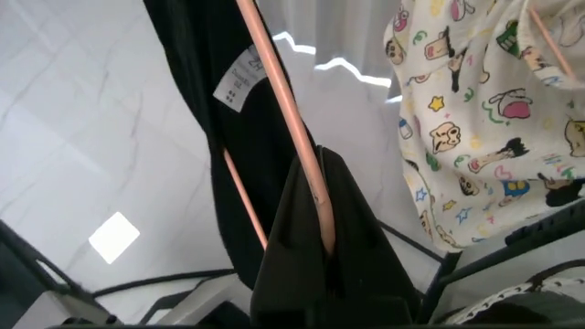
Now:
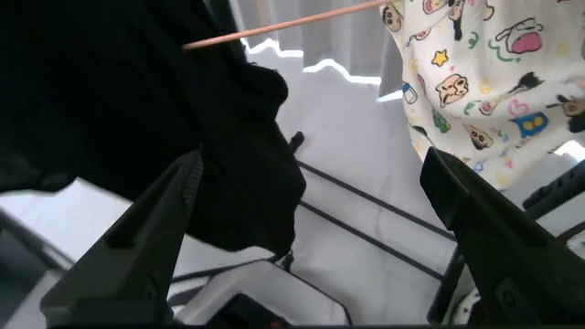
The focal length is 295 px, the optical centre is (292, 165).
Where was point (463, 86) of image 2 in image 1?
[456, 136]
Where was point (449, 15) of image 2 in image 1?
[448, 65]
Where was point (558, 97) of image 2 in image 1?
[538, 174]
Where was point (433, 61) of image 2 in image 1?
[430, 106]
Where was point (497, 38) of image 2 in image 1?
[490, 101]
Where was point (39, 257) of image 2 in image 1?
[35, 274]
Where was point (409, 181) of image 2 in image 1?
[400, 198]
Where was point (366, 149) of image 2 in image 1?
[360, 162]
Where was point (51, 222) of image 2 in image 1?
[43, 212]
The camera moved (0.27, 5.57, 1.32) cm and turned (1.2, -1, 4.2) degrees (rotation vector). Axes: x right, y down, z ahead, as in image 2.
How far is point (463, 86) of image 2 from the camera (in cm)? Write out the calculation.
In image 1: (456, 136)
Lens distortion: small
With the camera's turn undone = (456, 136) rotated by (-1.2, 1, -4.2) degrees = (460, 130)
Parallax in y = 130 − 86 = 44 px
Pixels from centre = 130 − 165 = -35 px
Depth = (focal length × move down − pixels from centre × move ahead) ÷ parallax = (295 × 5.57 − (-35) × 1.32) ÷ 44 = (1643.15 − (-46.2)) ÷ 44 = 1689.35 ÷ 44 = 38.4 cm
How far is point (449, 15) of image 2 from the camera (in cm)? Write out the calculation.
In image 1: (448, 65)
Lens distortion: small
With the camera's turn undone = (448, 65) rotated by (-1.2, 1, -4.2) degrees = (446, 60)
Parallax in y = 60 − 15 = 45 px
Pixels from centre = 60 − 165 = -105 px
Depth = (focal length × move down − pixels from centre × move ahead) ÷ parallax = (295 × 5.57 − (-105) × 1.32) ÷ 45 = (1643.15 − (-138.6)) ÷ 45 = 1781.75 ÷ 45 = 39.6 cm
